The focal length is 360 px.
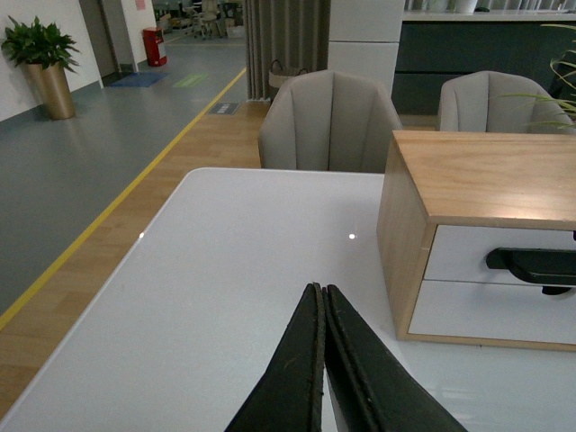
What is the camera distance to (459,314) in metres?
0.448

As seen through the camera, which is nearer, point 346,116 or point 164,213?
point 164,213

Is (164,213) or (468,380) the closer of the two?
(468,380)

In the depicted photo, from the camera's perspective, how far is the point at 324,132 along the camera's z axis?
1238 mm

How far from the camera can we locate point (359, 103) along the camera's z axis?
1.146m

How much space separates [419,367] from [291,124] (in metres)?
0.896

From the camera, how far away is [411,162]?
484 millimetres

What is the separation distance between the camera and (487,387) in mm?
439

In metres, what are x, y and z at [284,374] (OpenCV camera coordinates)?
(-0.001, 0.028, 0.066)

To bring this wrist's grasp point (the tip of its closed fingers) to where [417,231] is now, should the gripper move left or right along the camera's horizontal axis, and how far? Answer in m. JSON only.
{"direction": "right", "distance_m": 0.140}

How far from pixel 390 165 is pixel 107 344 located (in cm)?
50.5

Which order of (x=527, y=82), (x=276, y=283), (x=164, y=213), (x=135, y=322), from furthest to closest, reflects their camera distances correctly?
(x=527, y=82) > (x=164, y=213) > (x=276, y=283) > (x=135, y=322)

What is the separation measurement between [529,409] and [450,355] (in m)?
0.098

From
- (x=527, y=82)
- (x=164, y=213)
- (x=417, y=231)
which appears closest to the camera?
(x=417, y=231)

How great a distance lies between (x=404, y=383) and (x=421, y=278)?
0.385 metres

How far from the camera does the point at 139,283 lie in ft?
1.978

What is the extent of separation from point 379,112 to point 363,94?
7.8 centimetres

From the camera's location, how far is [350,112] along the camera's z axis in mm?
1174

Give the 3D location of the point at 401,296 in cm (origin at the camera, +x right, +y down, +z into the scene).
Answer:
(15.0, 9.9, 47.1)

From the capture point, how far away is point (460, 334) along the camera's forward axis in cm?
46.8

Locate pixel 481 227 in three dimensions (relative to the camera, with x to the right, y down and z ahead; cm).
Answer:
(20.4, 0.6, 37.6)

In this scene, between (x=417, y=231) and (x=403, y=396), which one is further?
(x=417, y=231)

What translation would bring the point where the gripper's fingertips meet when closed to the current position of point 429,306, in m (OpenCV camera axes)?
(0.168, 0.085, 0.343)

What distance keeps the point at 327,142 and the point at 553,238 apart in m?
0.939

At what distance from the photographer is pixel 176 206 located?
2.693 feet

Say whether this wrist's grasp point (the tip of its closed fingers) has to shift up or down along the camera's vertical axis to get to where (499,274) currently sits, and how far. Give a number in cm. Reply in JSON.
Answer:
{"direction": "down", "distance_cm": 3.9}

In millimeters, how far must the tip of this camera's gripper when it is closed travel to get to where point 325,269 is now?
536
